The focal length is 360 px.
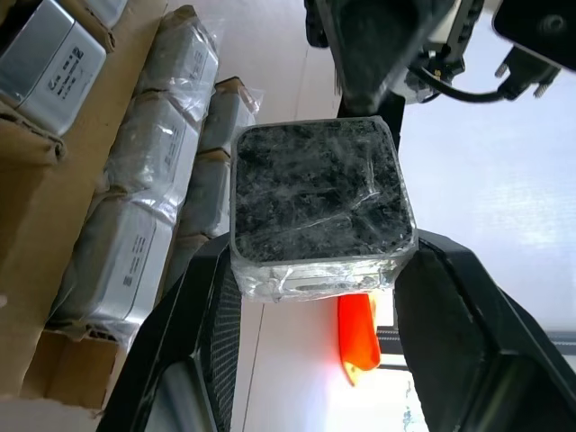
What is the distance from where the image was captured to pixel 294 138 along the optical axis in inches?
3.70

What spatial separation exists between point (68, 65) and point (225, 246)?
0.302 ft

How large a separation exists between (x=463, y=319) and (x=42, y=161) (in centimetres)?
13.0

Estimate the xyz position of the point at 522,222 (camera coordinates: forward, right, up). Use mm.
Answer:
(696, 473, -15)

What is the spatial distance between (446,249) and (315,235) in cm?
2.8

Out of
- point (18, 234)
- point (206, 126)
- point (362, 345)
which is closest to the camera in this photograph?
point (18, 234)

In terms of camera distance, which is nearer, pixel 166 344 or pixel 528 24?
pixel 166 344

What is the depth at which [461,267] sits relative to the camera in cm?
7.0

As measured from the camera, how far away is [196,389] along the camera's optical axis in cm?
6.0

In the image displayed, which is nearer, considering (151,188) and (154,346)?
(154,346)

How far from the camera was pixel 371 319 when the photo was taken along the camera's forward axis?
42.9 cm

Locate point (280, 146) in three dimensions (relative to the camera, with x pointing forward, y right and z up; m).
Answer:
(0.093, -0.001, 0.018)

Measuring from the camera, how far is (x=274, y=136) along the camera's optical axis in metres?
0.095

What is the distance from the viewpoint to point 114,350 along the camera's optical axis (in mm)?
130

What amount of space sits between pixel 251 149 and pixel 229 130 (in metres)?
0.132

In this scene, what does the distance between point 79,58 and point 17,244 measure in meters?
0.067

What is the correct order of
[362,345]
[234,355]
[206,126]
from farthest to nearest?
[362,345]
[206,126]
[234,355]

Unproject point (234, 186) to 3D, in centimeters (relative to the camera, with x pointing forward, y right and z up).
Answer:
(8.8, -1.2, 0.7)

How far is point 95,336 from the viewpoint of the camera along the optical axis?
0.123 meters

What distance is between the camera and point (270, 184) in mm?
88

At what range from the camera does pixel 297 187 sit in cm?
8.7

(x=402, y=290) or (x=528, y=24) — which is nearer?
(x=402, y=290)

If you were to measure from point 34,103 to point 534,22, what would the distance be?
0.165m
